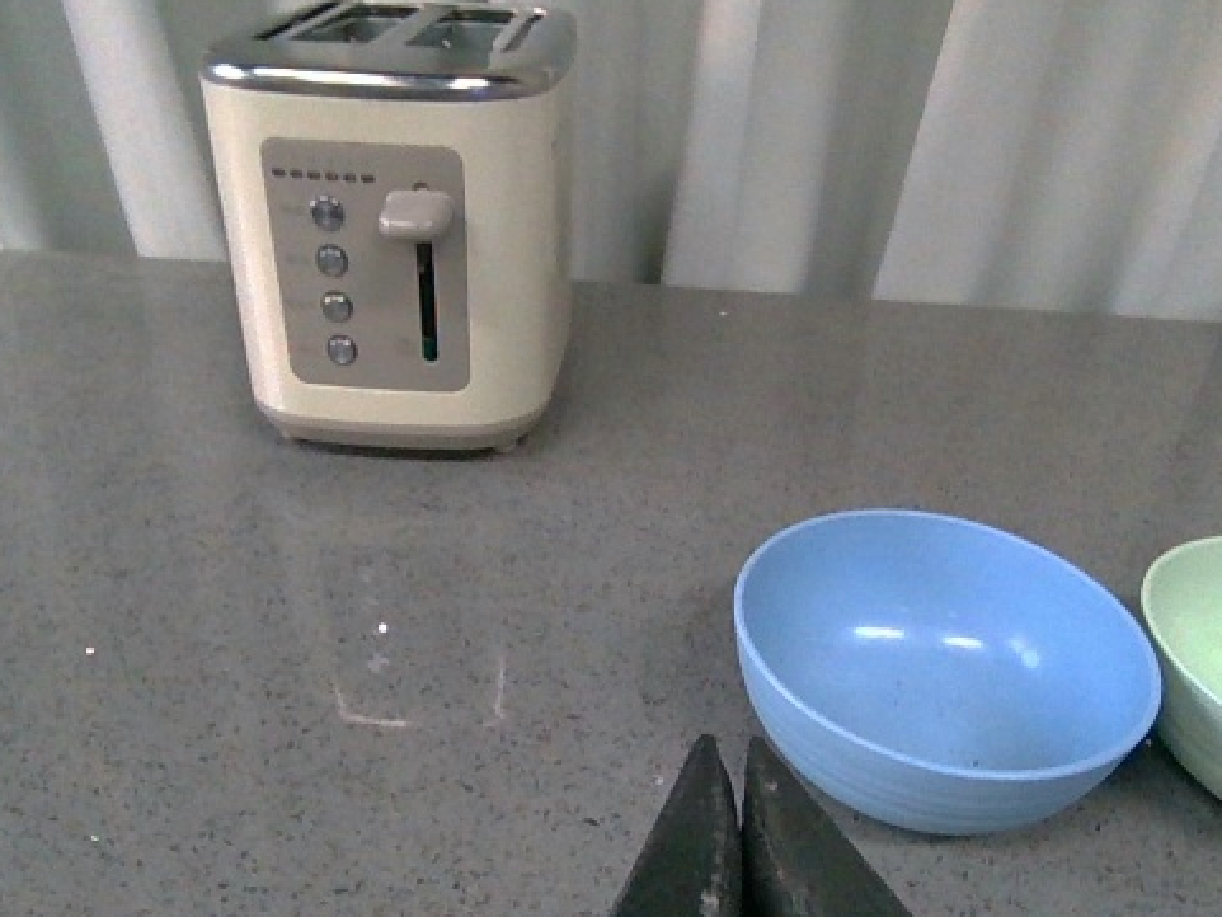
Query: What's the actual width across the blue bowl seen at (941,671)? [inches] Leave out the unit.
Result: 5.0
